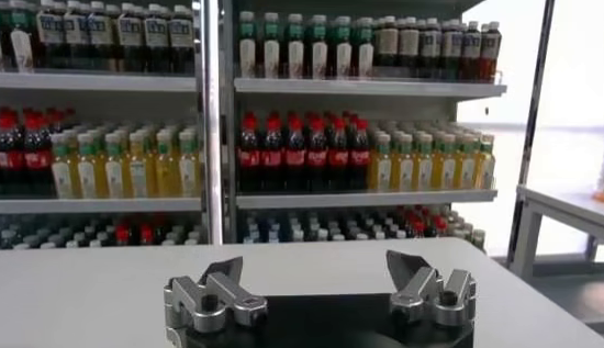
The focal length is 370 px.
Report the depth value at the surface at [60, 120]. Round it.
It's roughly 118 cm from the lens.

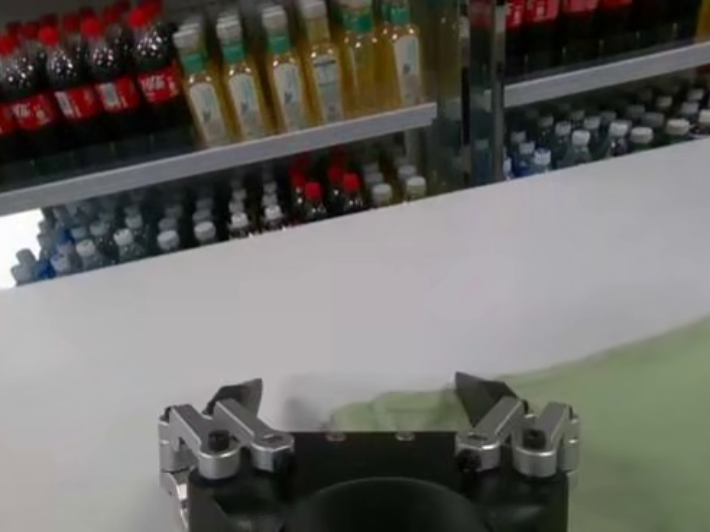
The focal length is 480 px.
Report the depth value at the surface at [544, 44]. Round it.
It's roughly 90 cm from the lens.

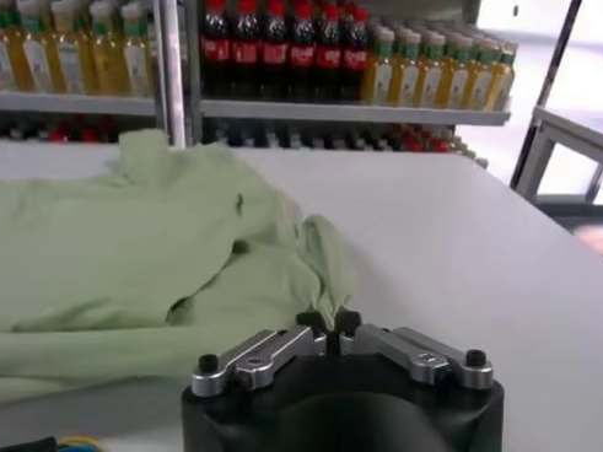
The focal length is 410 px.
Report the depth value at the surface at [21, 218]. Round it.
It's roughly 35 cm from the lens.

